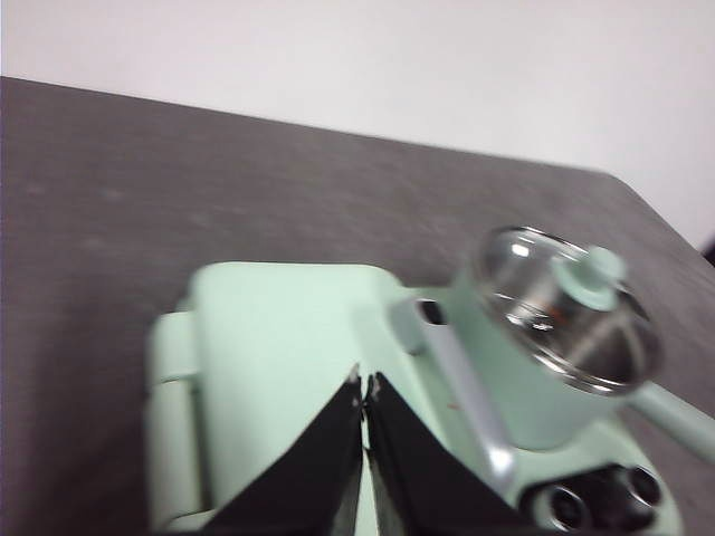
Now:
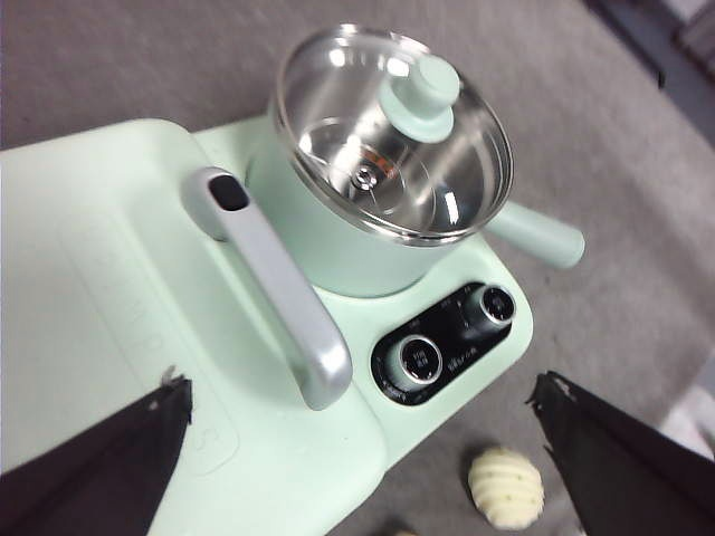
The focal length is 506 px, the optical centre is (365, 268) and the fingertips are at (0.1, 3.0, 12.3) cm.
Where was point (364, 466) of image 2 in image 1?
out of view
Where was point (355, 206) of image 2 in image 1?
[531, 340]
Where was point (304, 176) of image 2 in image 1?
[490, 313]
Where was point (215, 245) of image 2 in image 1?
[408, 359]
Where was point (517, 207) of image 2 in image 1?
[662, 390]
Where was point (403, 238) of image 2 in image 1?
[568, 377]
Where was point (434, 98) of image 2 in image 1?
[603, 273]
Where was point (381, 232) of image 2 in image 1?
[549, 367]
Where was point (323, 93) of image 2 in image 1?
[504, 271]
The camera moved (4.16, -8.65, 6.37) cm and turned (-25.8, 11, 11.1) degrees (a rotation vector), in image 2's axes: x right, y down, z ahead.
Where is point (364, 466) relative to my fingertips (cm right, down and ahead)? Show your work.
Same point in image 1: out of view, so can't triangulate
Depth by eye ≈ 26.6 cm
Right of the camera = (x − centre x) × depth / focal length = (364 − 365) × 26.6 / 506 = -0.1 cm
Down from the camera = (y − centre y) × depth / focal length = (466 − 268) × 26.6 / 506 = 10.4 cm
From the fingertips = (right, down, depth) − fingertips = (-0.1, 10.4, 26.6) − (0.1, 3.0, 12.3) = (-0.2, 7.4, 14.3) cm
Is that point where the fingertips would close? no
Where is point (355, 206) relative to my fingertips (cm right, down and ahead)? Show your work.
Same point in image 1: (531, 340)
Lens distortion: small
Without the rotation = (531, 340) rotated by (25.8, -11, -11.1) degrees = (421, 84)
Parallax in y = 84 − 206 = -122 px
Pixels from centre = 84 − 268 = -184 px
Depth = (focal length × move down − pixels from centre × move ahead) / parallax = (506 × (-8.65) − (-184) × 6.37) / (-122) = (-4376.9 − (-1172.08)) / (-122) = -3204.82 / (-122) = 26.3 cm
Right of the camera = (x − centre x) × depth / focal length = (355 − 365) × 26.3 / 506 = -0.5 cm
Down from the camera = (y − centre y) × depth / focal length = (206 − 268) × 26.3 / 506 = -3.2 cm
From the fingertips = (right, down, depth) − fingertips = (-0.5, -3.2, 26.3) − (0.1, 3.0, 12.3) = (-0.6, -6.2, 14.0) cm
Is that point where the fingertips would close? no
